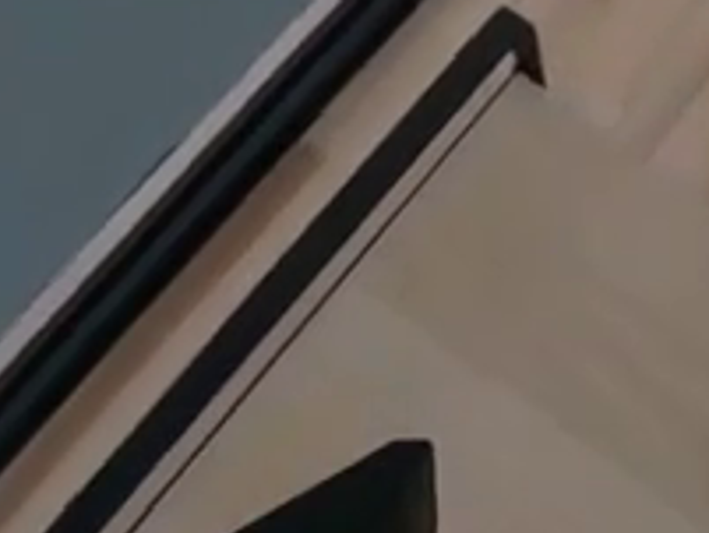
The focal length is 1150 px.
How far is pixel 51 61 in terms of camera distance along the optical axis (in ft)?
5.219

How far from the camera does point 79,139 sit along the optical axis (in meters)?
1.541

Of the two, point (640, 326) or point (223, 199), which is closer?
point (640, 326)

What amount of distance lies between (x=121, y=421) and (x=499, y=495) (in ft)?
0.762

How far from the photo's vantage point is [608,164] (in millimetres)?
335

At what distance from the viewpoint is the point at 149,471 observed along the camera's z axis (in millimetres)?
334

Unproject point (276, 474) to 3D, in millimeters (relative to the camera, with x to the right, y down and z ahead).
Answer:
(-20, 57, 328)

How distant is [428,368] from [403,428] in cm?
1.8

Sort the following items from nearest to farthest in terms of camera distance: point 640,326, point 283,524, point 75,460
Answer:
point 283,524
point 640,326
point 75,460

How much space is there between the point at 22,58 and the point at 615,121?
1.235 metres

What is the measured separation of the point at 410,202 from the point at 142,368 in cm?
20.2

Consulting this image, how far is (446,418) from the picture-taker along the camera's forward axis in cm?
32.1

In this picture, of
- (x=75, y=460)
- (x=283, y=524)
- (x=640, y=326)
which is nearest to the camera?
(x=283, y=524)

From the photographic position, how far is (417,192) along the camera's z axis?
34.6 centimetres

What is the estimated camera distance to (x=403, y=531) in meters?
0.094

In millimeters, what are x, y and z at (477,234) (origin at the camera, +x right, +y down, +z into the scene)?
(37, -9, 337)

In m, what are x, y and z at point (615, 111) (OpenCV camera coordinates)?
(0.115, -0.069, 0.499)

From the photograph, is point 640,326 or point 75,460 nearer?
point 640,326

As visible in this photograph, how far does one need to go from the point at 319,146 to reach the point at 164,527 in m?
0.234

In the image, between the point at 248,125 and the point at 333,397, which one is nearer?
the point at 333,397

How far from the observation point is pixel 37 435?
1.677ft

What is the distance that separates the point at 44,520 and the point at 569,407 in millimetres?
265

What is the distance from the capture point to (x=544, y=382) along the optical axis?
1.043 ft
